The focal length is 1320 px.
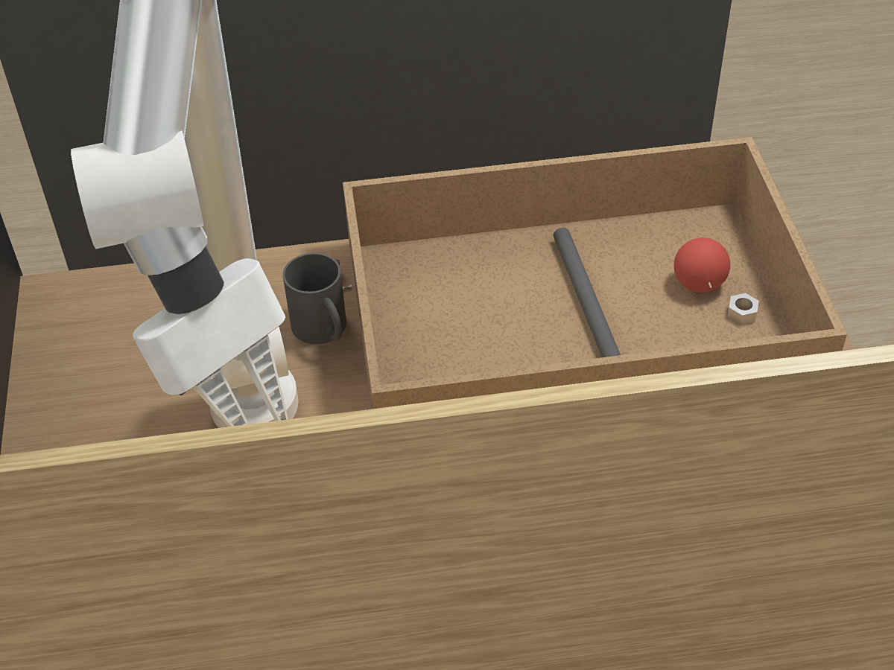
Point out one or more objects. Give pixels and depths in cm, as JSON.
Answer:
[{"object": "nut", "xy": [744, 304], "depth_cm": 184.9}]

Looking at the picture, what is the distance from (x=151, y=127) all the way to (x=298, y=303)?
668 millimetres

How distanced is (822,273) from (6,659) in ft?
6.593

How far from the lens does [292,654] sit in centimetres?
147.6

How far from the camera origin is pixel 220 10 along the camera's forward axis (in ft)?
6.739

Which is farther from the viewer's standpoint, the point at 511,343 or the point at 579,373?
the point at 511,343

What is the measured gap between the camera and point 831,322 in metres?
1.676

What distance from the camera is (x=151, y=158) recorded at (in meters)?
1.129

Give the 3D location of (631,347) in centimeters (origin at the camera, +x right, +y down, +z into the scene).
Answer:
(25.3, 1.7, 181.0)

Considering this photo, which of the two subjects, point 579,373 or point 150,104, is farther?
point 579,373

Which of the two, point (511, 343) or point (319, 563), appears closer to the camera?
point (319, 563)

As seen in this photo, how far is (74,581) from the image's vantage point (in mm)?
1316

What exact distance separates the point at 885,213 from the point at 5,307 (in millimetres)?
2001

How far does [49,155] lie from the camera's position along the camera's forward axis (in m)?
2.209

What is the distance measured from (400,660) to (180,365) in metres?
0.507

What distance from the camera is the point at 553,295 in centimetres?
188.2

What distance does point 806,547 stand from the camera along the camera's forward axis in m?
1.465

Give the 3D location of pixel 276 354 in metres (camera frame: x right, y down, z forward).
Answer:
(-0.212, 0.025, 1.644)
